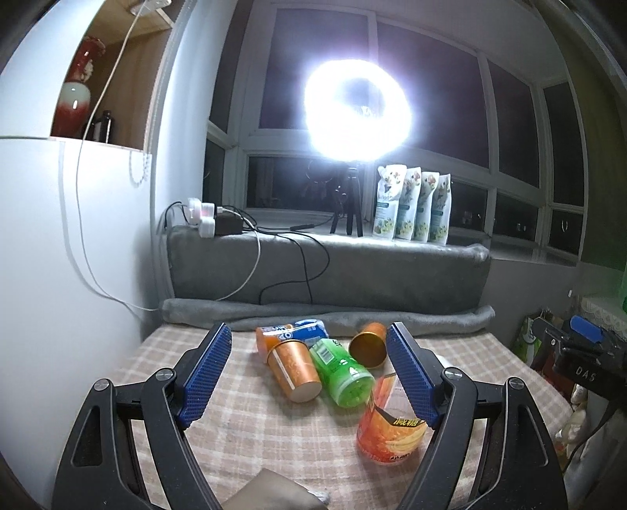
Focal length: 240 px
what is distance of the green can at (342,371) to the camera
about 0.315 meters
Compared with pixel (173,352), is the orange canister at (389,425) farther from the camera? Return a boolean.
false
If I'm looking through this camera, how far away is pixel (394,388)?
about 0.218 meters
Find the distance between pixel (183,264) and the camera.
about 0.512 meters
